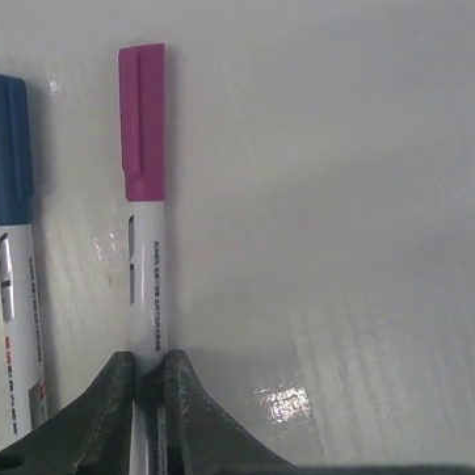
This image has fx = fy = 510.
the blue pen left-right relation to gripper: left
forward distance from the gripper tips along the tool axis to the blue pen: 1.6 inches
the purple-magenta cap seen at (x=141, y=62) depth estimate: 5.1 inches
